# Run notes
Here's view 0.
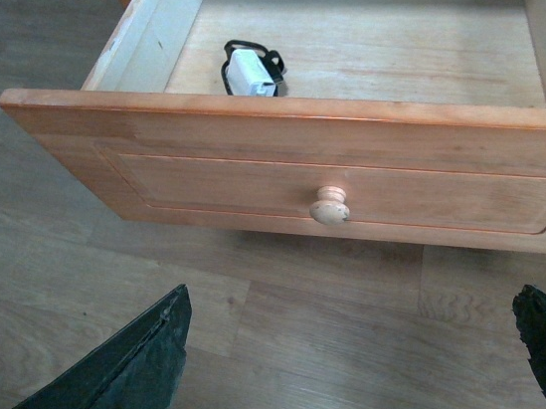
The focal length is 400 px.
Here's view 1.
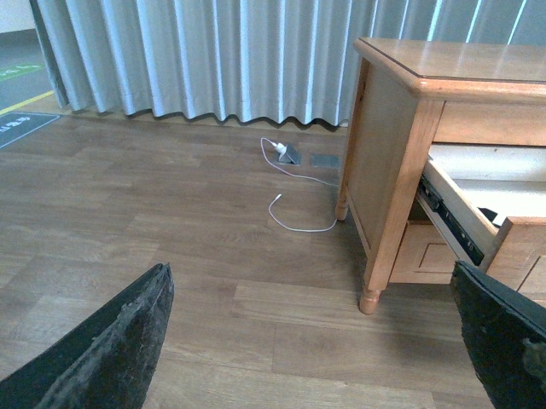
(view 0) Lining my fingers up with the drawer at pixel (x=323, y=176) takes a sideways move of 0.3 cm to the left.
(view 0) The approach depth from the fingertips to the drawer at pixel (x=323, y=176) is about 14.1 cm.
